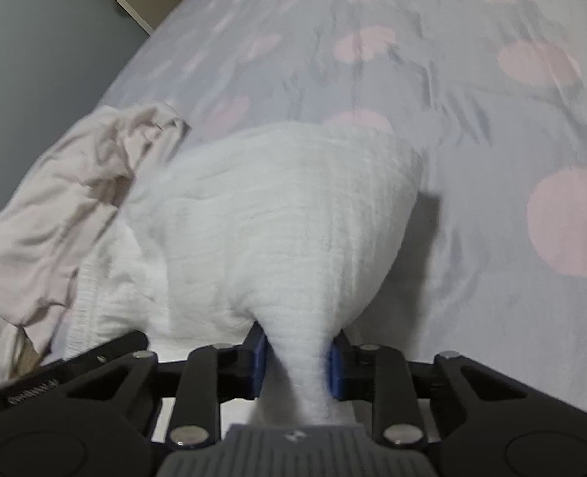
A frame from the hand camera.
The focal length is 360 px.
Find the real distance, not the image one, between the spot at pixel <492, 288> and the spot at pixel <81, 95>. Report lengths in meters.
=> Approximately 1.916 meters
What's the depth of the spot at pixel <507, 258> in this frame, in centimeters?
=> Approximately 16.3 centimeters
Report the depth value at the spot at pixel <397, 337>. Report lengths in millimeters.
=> Approximately 175 millimeters
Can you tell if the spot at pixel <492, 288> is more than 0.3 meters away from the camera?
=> No
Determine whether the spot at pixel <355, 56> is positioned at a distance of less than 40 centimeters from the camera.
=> Yes
